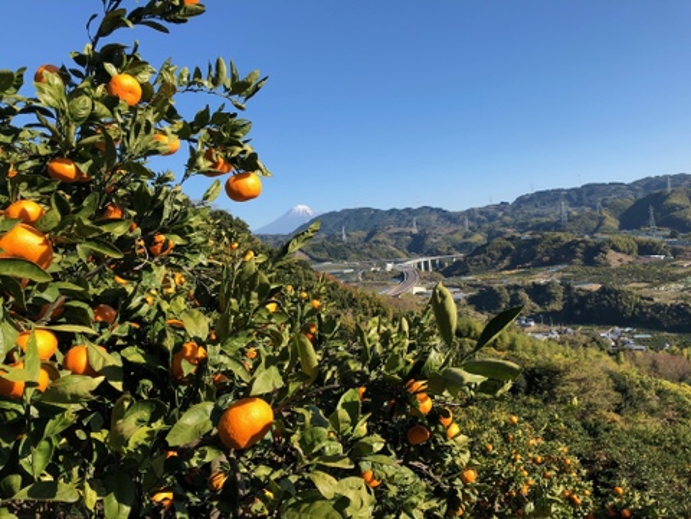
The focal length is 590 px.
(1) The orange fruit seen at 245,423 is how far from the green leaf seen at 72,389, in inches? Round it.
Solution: 7
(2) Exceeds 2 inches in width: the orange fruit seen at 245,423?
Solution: yes
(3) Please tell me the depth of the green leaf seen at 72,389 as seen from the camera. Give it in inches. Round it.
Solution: 25
